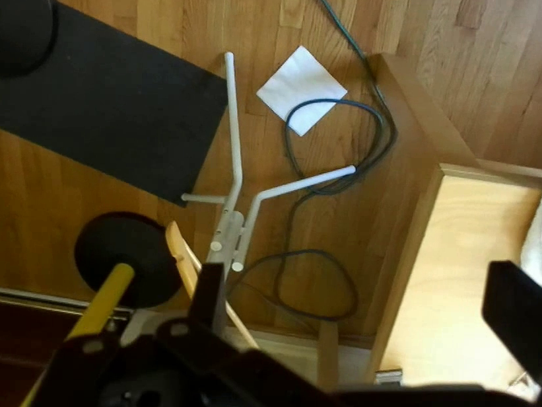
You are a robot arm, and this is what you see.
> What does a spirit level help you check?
Whether a surface is level or upright
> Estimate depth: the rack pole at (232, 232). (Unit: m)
Somewhere near 0.864m.
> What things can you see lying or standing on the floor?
A dark mat, a white napkin, a dark cable, a white metal stand, and a yellow pole with a black base
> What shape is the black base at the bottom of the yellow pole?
Round, like a disc
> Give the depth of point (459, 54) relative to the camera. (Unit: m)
The camera is 1.145m from point (459, 54).
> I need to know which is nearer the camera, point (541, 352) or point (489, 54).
Point (541, 352), it seems.
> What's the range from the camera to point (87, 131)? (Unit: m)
1.316m, roughly.
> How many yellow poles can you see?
One
